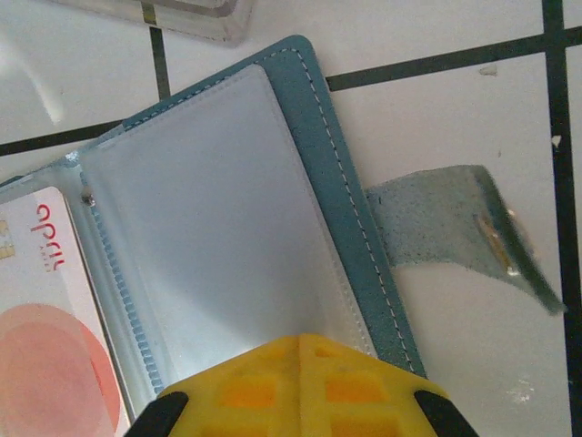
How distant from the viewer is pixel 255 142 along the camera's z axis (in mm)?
99

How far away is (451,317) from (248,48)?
0.089 m

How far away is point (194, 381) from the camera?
0.223 feet

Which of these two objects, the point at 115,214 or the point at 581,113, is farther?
the point at 115,214

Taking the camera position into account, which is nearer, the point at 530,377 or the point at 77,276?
the point at 530,377

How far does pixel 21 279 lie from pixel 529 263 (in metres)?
0.149

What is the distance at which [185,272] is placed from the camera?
107 mm

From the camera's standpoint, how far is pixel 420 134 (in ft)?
0.291

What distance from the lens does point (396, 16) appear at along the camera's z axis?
87mm

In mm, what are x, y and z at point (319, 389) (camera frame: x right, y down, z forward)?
(5, 30, 65)

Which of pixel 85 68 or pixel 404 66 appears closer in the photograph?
pixel 404 66

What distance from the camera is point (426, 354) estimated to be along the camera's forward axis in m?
0.093

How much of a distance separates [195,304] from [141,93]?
0.215ft

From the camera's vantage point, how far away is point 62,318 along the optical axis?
0.378ft

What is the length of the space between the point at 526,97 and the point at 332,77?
0.046 metres

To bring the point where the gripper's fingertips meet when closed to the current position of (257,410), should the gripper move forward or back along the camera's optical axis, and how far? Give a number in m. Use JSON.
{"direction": "back", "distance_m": 0.035}

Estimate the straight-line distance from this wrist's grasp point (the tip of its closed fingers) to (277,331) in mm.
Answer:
11

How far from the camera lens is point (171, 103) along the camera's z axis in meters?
0.104

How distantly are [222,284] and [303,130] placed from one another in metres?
0.049

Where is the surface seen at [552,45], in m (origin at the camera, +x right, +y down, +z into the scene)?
(0.059, -0.040, 0.080)

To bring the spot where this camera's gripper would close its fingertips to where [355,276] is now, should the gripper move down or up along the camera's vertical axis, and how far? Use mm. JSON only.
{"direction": "up", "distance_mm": 20}

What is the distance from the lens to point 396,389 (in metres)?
0.064

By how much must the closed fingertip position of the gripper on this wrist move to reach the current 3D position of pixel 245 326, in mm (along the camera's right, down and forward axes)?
(-15, -4, 10)

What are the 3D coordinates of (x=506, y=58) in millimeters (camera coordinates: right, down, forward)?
(50, -38, 82)
